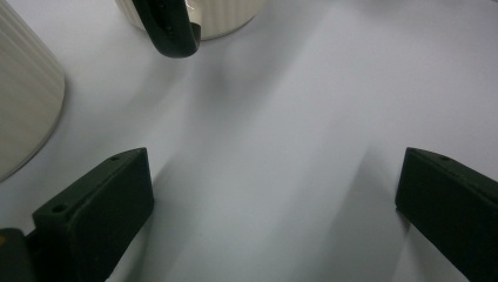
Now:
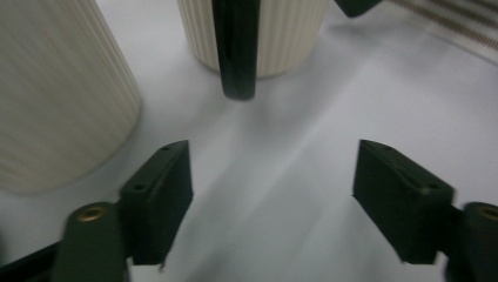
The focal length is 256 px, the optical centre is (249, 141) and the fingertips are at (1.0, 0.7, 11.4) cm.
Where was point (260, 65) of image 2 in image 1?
[205, 24]
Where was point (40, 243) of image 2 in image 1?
out of view
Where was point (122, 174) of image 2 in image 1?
[52, 180]
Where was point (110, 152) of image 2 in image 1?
[31, 148]
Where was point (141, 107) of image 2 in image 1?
[67, 90]
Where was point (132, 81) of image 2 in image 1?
[49, 59]
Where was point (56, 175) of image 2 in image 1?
out of view
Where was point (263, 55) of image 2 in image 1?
[208, 13]
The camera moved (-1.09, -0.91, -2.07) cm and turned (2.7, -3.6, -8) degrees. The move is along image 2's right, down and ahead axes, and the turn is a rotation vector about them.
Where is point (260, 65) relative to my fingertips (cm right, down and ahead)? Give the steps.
Match in image 1: (205, 24)
Lens distortion: small
Corrected for the turn = (205, 24) rotated by (-2.7, 3.6, 8) degrees = (237, 35)
Shift in y = 35 - 65 = -30 px
Pixels from centre = 35 - 141 = -106 px
Depth = (focal length × move down - pixels from centre × move ahead) / shift = (256 × (-0.91) - (-106) × (-2.07)) / (-30) = (-232.96 - 219.42) / (-30) = -452.38 / (-30) = 15.1 cm
Right of the camera = (x - centre x) × depth / focal length = (260 - 249) × 15.1 / 256 = 0.6 cm
Down from the camera = (y - centre y) × depth / focal length = (65 - 141) × 15.1 / 256 = -4.5 cm
From the fingertips = (right, down, depth) - fingertips = (0.6, -4.5, 15.1) - (1.0, 0.7, 11.4) = (-0.4, -5.2, 3.7) cm
Between the fingers? no
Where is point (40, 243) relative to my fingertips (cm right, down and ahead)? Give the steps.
Match in image 1: out of view, so can't triangulate
Depth ≈ 11.0 cm
Right of the camera ≈ -9.1 cm
Down from the camera ≈ 4.5 cm
From the fingertips = (right, down, depth) - fingertips = (-9.1, 4.5, 11.0) - (1.0, 0.7, 11.4) = (-10.1, 3.8, -0.4) cm
Between the fingers? no
